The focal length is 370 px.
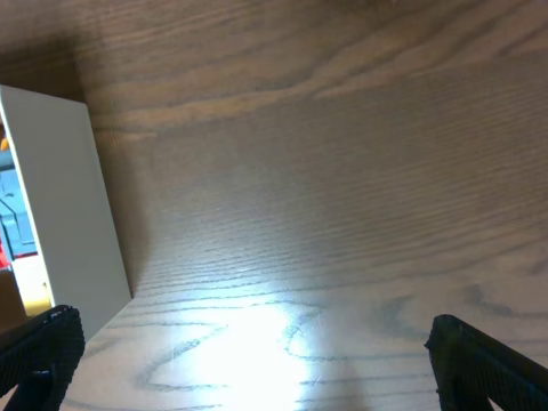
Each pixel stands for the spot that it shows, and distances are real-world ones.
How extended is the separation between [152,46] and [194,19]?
0.137 ft

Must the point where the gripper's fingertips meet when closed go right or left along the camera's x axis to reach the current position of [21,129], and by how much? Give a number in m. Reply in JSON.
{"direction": "left", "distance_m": 0.157}

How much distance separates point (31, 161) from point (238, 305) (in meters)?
0.202

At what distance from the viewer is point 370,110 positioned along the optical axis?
305mm

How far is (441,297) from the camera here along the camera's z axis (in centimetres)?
32.5

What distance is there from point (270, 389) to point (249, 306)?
3.29 inches

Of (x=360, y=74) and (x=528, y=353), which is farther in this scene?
(x=528, y=353)

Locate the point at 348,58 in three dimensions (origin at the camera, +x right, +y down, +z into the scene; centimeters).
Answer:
(6.0, -11.8, 30.0)

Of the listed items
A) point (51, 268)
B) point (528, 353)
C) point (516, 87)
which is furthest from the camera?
point (528, 353)

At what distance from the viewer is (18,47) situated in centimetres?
31.0

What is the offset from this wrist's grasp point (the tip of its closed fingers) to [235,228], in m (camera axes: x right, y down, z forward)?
(-0.028, -0.014, 0.230)

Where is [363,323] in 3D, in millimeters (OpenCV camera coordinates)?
(78, 104, 332)

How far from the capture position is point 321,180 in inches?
12.40

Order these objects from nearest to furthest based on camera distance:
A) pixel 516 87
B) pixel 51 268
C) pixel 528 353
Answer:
pixel 51 268 → pixel 516 87 → pixel 528 353

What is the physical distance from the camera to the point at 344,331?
1.094 feet

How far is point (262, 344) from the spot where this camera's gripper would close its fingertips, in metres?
0.261

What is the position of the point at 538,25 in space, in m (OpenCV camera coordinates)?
(0.200, -0.137, 0.291)

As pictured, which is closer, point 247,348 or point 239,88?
point 239,88

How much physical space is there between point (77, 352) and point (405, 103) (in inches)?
11.33

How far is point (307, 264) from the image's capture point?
0.326m

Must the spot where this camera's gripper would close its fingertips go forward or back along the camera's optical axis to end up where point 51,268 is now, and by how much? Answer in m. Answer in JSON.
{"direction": "forward", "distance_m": 0.140}

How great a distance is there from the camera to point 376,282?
12.82 inches

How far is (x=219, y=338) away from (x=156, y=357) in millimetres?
65

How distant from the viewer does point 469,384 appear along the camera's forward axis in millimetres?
82

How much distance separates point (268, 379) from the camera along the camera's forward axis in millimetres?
344

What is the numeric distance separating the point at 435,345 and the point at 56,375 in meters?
0.092
